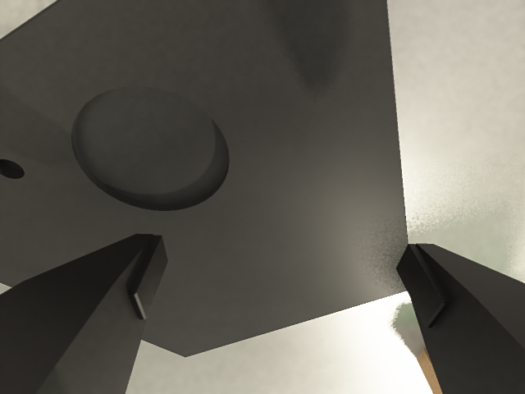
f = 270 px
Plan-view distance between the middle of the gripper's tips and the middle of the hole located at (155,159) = 2 inches
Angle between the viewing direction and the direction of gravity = 44°
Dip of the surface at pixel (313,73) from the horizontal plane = 0°
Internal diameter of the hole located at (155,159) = 2 inches
